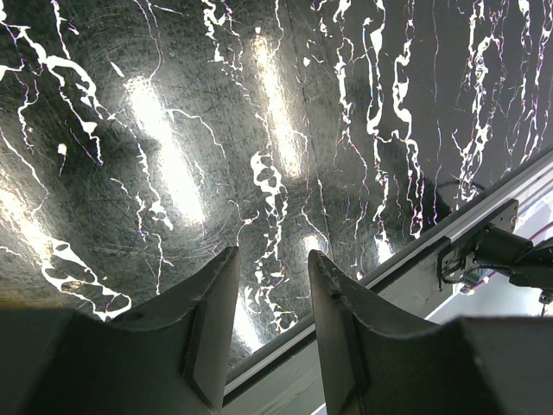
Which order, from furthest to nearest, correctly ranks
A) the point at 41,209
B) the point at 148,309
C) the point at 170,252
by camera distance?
1. the point at 170,252
2. the point at 41,209
3. the point at 148,309

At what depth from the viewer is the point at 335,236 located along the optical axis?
36.0 centimetres

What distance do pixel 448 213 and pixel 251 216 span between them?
0.312 metres

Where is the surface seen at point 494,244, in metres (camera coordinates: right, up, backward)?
(0.324, -0.050, -0.499)

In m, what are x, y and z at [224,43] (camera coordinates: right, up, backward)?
(-0.038, 0.117, -0.234)

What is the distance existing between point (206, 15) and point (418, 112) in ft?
0.812

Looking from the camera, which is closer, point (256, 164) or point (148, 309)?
point (148, 309)

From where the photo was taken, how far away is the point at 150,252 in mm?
257

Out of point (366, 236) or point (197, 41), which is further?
point (366, 236)

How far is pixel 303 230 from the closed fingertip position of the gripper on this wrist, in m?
0.186

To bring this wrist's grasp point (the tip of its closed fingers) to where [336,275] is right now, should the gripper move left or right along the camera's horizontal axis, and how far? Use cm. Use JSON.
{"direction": "right", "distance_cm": 2.1}

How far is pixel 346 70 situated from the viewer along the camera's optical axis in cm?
29.6

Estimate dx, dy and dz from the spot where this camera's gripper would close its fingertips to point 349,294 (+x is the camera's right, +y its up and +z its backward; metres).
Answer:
(0.021, -0.003, 0.058)

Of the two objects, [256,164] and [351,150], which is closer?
[256,164]

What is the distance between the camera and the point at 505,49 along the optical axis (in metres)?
0.410

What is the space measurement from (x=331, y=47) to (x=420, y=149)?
0.569 feet

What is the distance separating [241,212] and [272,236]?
0.044 m

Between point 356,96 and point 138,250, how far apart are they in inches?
9.09

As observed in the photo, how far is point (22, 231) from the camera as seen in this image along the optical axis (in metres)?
0.208

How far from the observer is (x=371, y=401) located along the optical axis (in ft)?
0.199

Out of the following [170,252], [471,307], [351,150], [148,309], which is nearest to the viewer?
[148,309]

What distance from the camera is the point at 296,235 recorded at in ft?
1.084

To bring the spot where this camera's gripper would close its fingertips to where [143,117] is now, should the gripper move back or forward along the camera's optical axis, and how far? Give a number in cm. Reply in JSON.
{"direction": "forward", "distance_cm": 7.3}

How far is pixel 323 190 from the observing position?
330 millimetres

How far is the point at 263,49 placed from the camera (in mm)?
250

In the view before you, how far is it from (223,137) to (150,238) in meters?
0.094

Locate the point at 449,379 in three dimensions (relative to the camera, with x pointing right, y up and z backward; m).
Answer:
(0.018, -0.018, -0.035)
